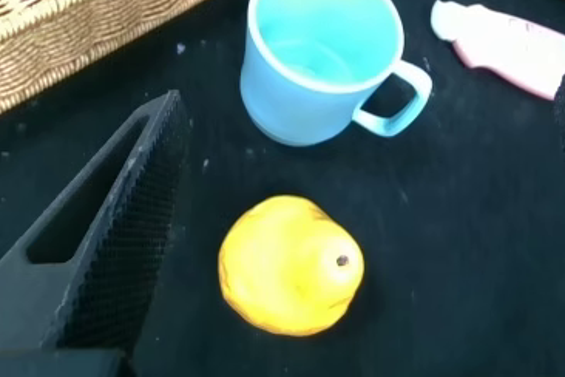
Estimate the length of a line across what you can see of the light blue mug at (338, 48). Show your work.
Physical size ≈ 8.2 cm
Endpoints: (244, 59), (403, 42)
Apparent size = sqrt((403 - 244)^2 + (59 - 42)^2) = 160 px
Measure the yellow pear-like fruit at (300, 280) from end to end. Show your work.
Physical size ≈ 6.9 cm
Endpoints: (239, 219), (338, 318)
Apparent size = sqrt((338 - 239)^2 + (318 - 219)^2) = 140 px
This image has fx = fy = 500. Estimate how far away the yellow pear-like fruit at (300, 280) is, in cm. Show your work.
Depth = focal length * physical size / apparent size = 500 * 6.9 / 140 = 24.6 cm
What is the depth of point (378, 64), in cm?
27.3
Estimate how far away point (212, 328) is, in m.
0.264
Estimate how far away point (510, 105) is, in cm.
38.1
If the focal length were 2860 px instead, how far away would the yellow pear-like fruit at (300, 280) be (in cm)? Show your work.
Depth = focal length * physical size / apparent size = 2860 * 6.9 / 140 = 141.0 cm
